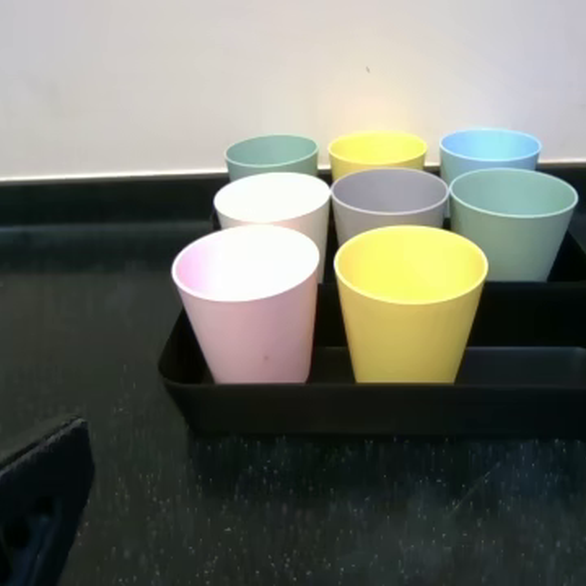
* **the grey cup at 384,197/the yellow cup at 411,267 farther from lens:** the grey cup
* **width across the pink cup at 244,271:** 0.063 meters
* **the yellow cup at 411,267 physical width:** 0.061 meters
